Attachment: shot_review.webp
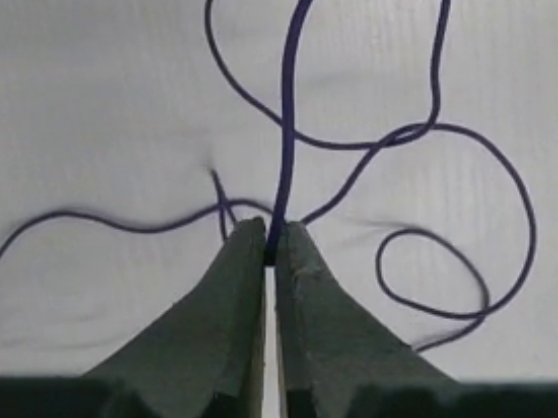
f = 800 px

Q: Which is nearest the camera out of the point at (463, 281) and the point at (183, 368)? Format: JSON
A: {"result": "point at (183, 368)"}
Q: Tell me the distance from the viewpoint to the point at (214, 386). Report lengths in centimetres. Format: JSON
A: {"result_cm": 8}
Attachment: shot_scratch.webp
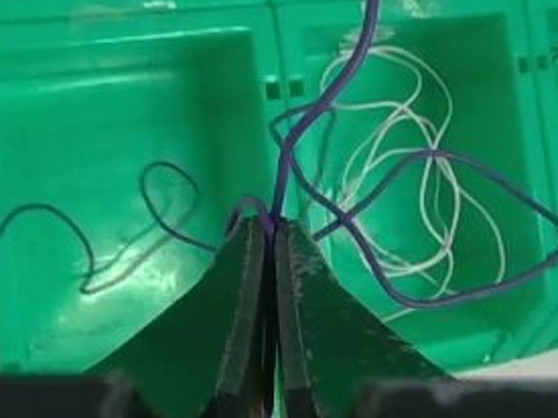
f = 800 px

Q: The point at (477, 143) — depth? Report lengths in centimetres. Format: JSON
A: {"result_cm": 38}
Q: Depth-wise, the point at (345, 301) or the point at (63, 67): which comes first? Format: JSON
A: {"result": "point at (345, 301)"}
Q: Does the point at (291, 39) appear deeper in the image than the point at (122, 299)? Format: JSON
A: {"result": false}
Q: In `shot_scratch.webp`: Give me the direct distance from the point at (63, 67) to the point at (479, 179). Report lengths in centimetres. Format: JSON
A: {"result_cm": 20}
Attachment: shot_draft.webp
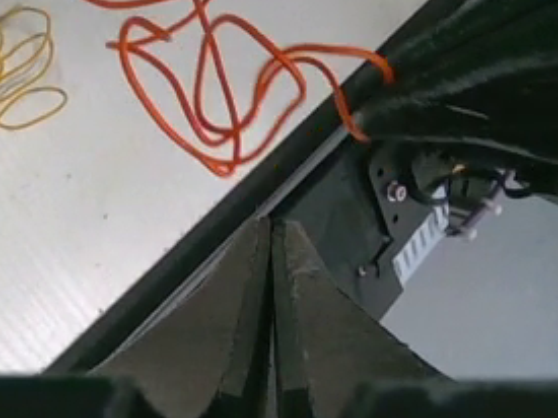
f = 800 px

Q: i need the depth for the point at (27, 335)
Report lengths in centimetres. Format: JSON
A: {"result_cm": 36}
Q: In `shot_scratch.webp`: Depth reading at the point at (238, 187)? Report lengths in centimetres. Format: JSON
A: {"result_cm": 36}
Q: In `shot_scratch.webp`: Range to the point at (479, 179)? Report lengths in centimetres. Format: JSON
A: {"result_cm": 39}
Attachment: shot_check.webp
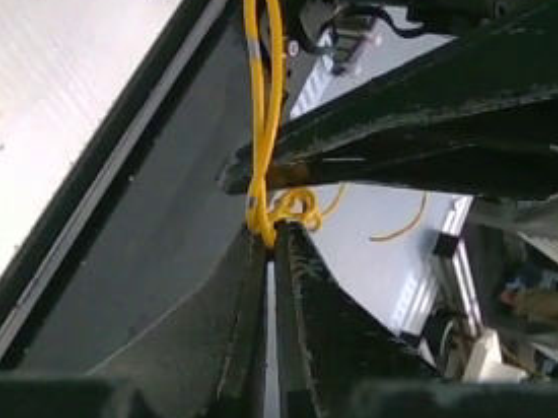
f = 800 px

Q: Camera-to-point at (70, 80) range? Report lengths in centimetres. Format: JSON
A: {"result_cm": 35}
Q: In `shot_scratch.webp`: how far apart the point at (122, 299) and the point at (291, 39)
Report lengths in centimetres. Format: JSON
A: {"result_cm": 14}
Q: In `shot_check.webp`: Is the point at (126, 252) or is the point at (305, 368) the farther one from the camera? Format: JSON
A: {"result": "point at (126, 252)"}
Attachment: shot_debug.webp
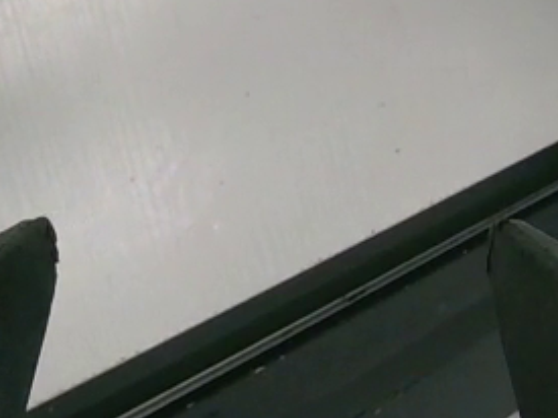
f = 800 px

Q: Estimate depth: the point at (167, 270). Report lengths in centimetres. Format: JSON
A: {"result_cm": 38}
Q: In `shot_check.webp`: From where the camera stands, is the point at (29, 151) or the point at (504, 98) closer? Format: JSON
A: {"result": "point at (504, 98)"}
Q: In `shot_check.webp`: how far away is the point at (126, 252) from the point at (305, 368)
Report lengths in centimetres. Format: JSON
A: {"result_cm": 34}
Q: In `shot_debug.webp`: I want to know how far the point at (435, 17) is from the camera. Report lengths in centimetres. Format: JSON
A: {"result_cm": 43}
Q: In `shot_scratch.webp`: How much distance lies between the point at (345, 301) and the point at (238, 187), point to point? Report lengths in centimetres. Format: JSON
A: {"result_cm": 26}
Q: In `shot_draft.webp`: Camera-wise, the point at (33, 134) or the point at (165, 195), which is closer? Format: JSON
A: {"result": "point at (33, 134)"}
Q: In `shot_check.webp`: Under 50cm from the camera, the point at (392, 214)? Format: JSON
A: {"result": false}
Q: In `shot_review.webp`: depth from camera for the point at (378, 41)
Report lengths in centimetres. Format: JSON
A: {"result_cm": 26}
